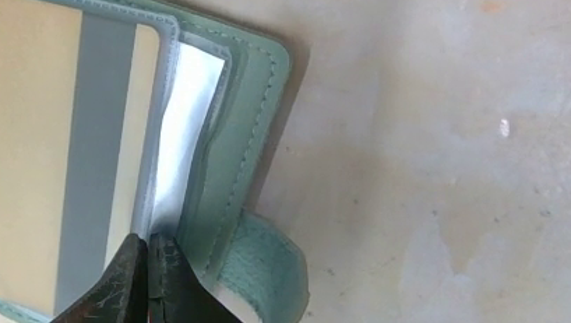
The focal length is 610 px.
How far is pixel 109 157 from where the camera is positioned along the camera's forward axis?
140 millimetres

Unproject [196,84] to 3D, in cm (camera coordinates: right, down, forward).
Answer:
(-2.0, -1.7, 13.1)

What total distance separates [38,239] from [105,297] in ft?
0.214

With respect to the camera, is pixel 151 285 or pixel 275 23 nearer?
pixel 151 285

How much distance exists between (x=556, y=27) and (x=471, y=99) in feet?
0.063

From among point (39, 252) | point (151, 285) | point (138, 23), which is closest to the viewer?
point (151, 285)

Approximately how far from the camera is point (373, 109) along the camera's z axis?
132 mm

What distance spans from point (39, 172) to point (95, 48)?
0.037m

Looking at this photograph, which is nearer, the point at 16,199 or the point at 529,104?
the point at 529,104

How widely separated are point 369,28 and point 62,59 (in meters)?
0.069

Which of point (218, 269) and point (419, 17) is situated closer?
point (419, 17)

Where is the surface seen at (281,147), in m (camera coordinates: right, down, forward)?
(-0.001, -0.003, 0.139)

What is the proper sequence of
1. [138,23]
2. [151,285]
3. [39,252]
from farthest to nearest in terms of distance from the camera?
1. [39,252]
2. [138,23]
3. [151,285]

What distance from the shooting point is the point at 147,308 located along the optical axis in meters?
0.102

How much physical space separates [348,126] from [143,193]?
0.050 metres

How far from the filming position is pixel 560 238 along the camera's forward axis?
132mm

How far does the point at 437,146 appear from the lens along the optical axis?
13.2 centimetres

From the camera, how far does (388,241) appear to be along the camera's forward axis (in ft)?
0.460

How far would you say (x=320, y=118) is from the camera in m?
0.135

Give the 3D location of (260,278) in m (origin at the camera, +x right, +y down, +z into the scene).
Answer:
(-0.006, 0.028, 0.144)

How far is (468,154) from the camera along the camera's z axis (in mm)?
131

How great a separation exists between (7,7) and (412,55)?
91mm

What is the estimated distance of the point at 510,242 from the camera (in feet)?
0.442
